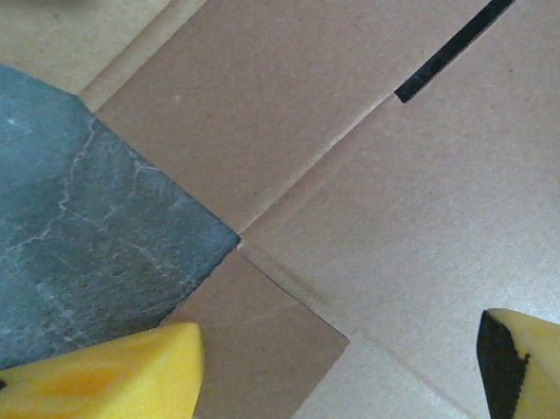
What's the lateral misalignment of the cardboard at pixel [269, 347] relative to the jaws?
Estimate: 18 millimetres to the left.

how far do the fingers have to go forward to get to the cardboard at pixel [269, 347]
Close to 10 millimetres.

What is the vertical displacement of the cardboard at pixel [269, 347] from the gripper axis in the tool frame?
Just 17 millimetres down.

